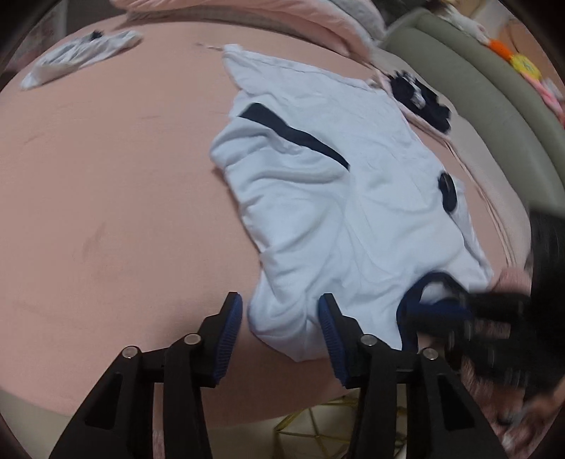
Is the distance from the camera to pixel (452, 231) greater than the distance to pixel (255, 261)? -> Yes.
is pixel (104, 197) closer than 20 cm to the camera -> Yes.
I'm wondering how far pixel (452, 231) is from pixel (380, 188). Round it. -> 14 cm.
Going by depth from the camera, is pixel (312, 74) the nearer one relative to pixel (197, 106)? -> No.
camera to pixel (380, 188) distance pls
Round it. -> 22 cm.
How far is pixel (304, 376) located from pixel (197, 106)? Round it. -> 26 cm.
